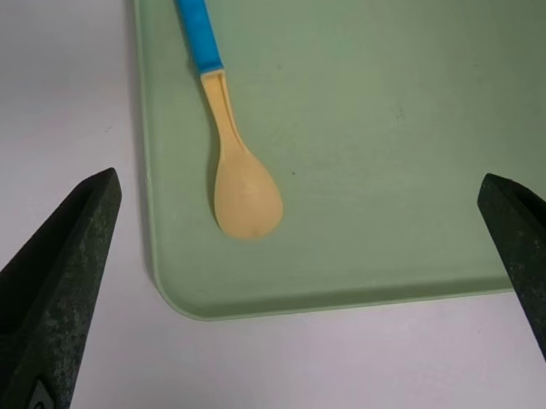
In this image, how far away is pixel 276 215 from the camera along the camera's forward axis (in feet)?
0.99

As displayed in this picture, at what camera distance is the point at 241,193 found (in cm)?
29.0

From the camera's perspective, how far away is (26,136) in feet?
0.91

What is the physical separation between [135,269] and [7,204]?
0.08 m

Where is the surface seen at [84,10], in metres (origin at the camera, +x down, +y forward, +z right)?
(-0.111, 0.271, -0.108)

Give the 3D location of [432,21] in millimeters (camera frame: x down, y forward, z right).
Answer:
(-116, 306, 100)

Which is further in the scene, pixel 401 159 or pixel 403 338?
pixel 403 338

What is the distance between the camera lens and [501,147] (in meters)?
0.33

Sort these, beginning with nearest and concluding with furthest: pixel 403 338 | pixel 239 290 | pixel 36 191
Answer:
1. pixel 36 191
2. pixel 239 290
3. pixel 403 338

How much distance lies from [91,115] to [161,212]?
7.0 cm

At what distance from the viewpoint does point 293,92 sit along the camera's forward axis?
297mm

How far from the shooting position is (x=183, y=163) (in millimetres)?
291

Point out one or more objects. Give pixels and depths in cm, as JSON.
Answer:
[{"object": "blue handle", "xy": [206, 49], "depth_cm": 27.3}]

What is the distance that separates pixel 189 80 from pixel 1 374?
0.784ft

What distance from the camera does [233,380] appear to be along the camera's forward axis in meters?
0.32

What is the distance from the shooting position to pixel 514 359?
1.169 feet

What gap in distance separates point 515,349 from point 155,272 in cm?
26.4
